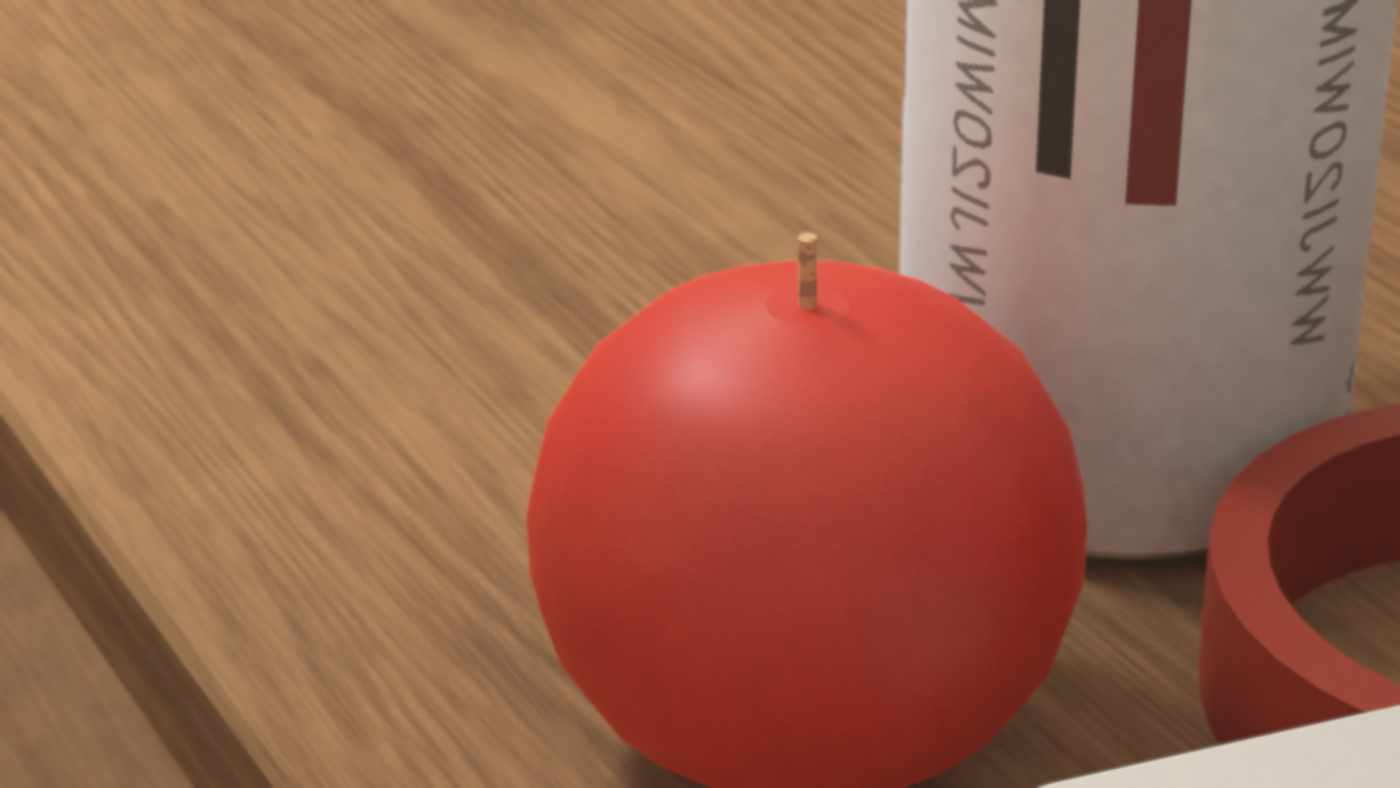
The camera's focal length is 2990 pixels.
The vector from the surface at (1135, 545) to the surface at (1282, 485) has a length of 2.8 cm.
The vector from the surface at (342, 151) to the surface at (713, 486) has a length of 24.1 cm.
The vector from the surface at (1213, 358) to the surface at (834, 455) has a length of 9.2 cm.
